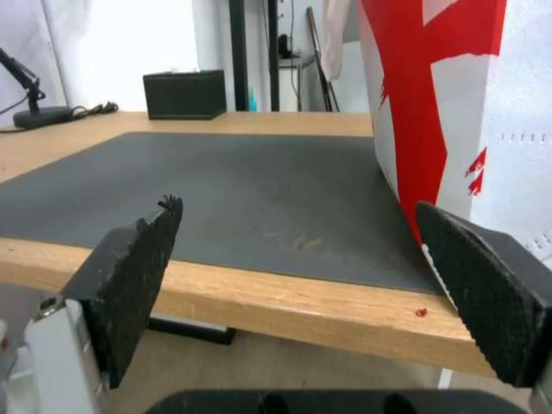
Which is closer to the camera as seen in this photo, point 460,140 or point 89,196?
point 460,140

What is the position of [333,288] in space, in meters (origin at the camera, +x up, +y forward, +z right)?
(-0.057, 0.248, 0.051)

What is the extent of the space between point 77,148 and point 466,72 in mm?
710

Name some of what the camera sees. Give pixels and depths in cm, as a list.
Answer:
- black tissue box [184,94]: 79.0 cm
- bag [437,97]: 19.9 cm

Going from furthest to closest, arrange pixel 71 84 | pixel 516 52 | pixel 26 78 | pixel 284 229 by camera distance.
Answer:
pixel 71 84, pixel 26 78, pixel 284 229, pixel 516 52

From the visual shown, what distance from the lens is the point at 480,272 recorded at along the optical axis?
0.283 ft

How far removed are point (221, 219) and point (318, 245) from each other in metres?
0.123

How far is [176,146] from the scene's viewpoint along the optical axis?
0.586 m

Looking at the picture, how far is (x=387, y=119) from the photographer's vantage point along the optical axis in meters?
0.272

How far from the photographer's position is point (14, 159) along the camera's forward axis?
0.568 m

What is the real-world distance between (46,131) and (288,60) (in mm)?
1524

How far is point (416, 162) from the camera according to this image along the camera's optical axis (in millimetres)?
234

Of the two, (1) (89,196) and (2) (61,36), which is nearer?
(1) (89,196)

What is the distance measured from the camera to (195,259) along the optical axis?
28.5 cm

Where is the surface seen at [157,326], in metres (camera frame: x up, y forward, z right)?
(-0.446, 1.334, -0.565)

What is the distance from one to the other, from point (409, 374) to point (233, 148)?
3.333 feet

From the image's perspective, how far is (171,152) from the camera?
558 mm

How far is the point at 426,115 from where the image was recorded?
0.694 ft
